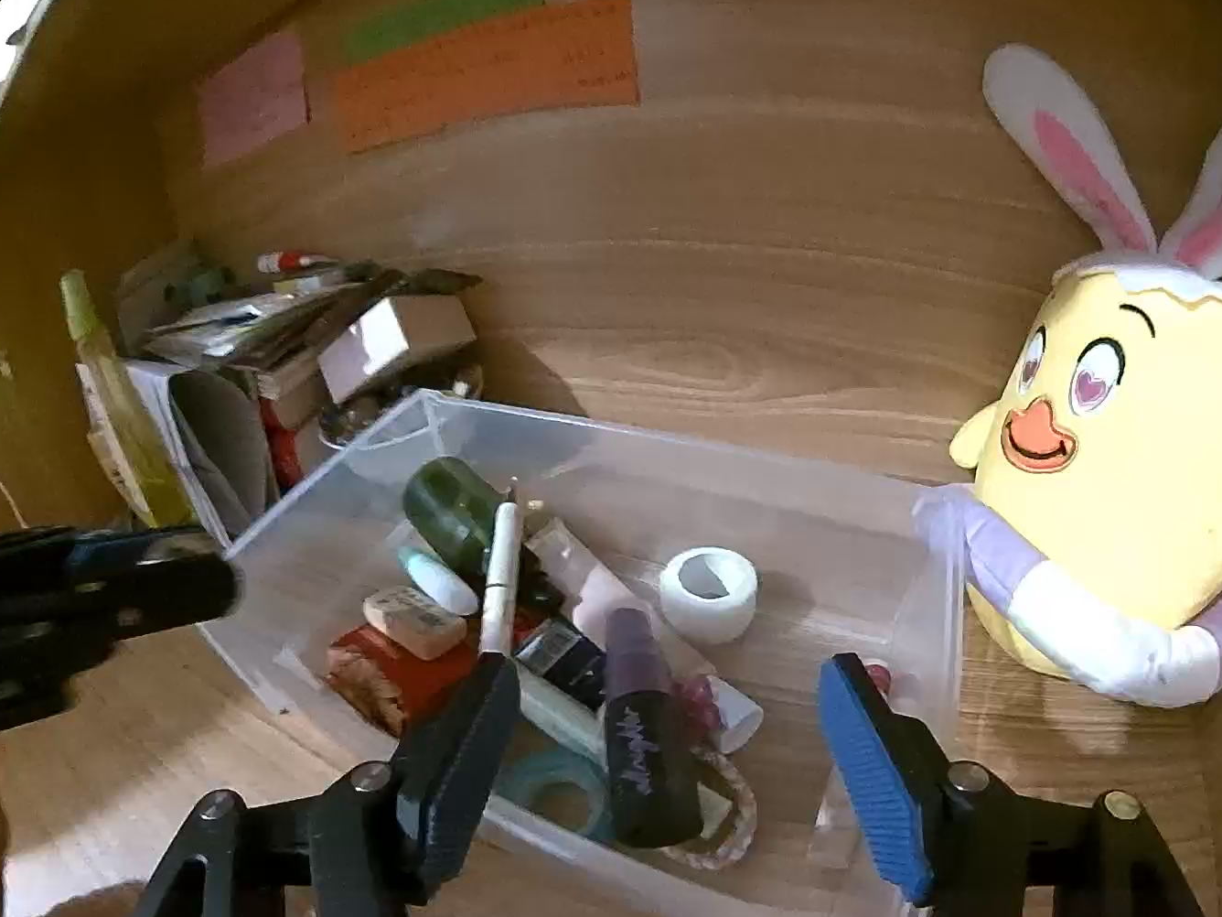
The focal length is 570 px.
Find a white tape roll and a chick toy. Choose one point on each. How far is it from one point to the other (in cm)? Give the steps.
White tape roll: pixel (708, 587), depth ≈ 24.2 cm
Chick toy: pixel (1130, 447), depth ≈ 13.6 cm
Difference across the image ≈ 14.2 cm
Depth difference = 24.2 - 13.6 = 10.6 cm
Distance = sqrt(difference across the image^2 + depth difference^2) = sqrt(14.2^2 + 10.6^2) = 17.7 cm
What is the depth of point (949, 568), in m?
0.169
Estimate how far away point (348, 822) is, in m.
0.060
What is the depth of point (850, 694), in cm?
9.6
